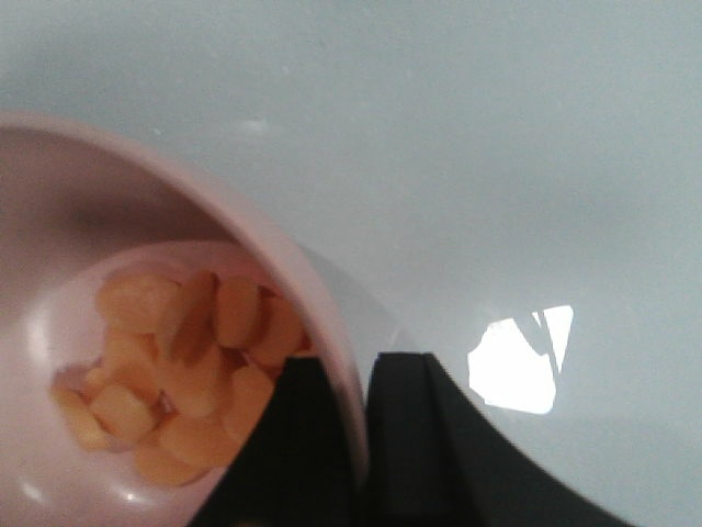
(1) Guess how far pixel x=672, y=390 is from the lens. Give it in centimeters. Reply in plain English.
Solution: In camera coordinates, pixel x=672, y=390 has a depth of 16.0 cm.
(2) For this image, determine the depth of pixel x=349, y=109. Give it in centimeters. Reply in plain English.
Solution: In this image, the depth of pixel x=349, y=109 is roughly 15.2 cm.
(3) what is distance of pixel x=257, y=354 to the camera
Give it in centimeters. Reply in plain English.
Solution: The camera is separated from pixel x=257, y=354 by 14.7 cm.
